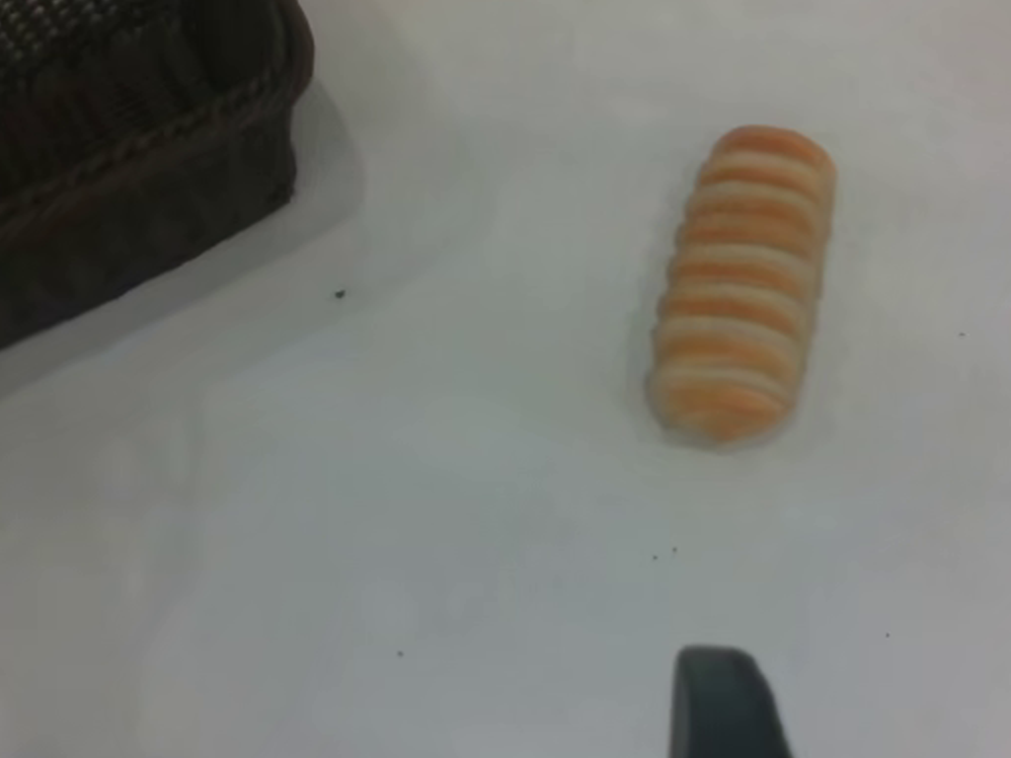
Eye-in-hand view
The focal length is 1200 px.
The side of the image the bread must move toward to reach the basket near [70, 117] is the left.
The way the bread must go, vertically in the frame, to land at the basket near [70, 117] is up.
